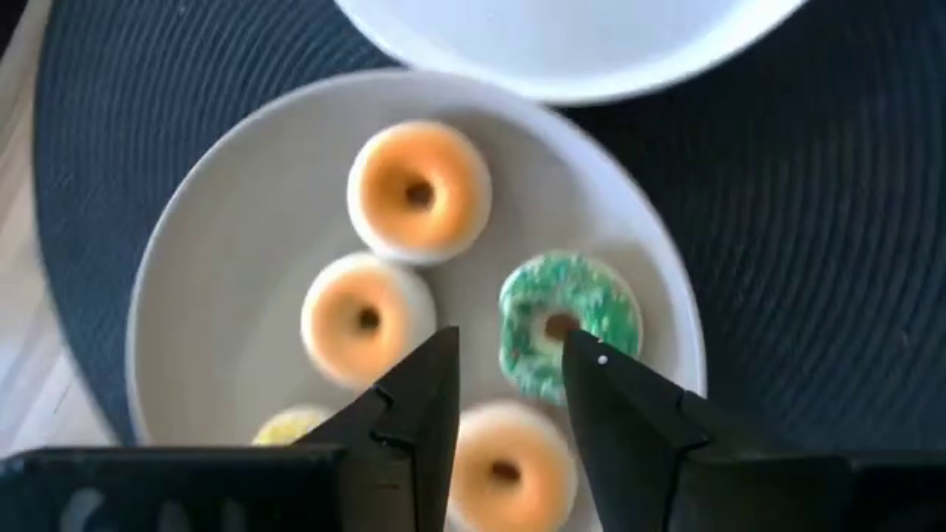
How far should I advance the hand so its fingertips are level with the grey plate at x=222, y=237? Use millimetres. 78 mm.
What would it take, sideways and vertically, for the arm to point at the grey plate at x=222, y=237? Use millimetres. 107 mm left and 6 mm up.
